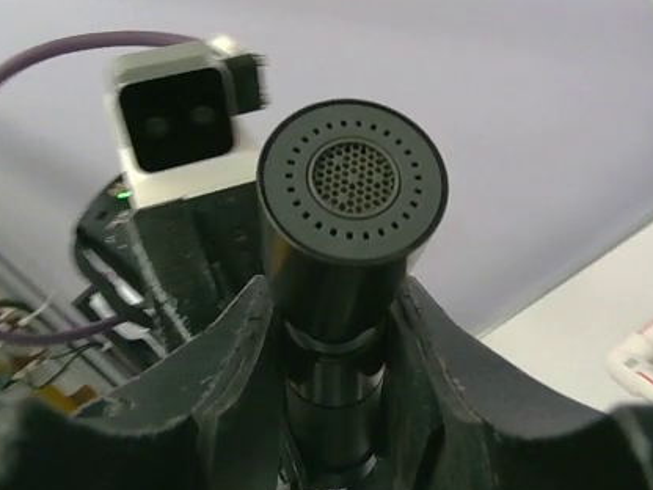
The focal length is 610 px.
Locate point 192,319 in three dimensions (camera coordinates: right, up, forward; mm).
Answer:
(-42, -23, 195)

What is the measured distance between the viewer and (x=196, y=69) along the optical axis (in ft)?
0.722

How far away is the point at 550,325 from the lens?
746 mm

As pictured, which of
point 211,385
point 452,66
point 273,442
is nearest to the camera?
point 211,385

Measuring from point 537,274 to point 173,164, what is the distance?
705 mm

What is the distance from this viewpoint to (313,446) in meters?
0.154

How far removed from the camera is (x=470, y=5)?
697 mm

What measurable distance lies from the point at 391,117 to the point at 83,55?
0.658 metres

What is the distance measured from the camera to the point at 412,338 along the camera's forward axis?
0.101 metres

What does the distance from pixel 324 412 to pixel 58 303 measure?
71.6 centimetres

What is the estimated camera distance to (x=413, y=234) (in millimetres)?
93

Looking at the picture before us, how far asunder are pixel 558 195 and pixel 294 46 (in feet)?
1.306

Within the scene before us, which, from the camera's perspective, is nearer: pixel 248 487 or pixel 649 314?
pixel 248 487

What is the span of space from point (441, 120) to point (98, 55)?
1.327 feet

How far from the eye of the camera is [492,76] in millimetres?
732

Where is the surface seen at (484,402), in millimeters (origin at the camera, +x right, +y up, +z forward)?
(19, -19, 74)

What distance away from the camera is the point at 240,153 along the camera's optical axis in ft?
0.808

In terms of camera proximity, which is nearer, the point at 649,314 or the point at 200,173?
the point at 200,173

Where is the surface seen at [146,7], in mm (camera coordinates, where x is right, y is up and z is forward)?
(-195, 258, 655)

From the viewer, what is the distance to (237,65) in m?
0.231

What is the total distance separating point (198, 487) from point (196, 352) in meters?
0.040

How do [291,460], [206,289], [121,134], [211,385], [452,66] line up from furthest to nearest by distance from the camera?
[452,66]
[121,134]
[206,289]
[291,460]
[211,385]

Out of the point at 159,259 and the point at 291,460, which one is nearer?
the point at 291,460
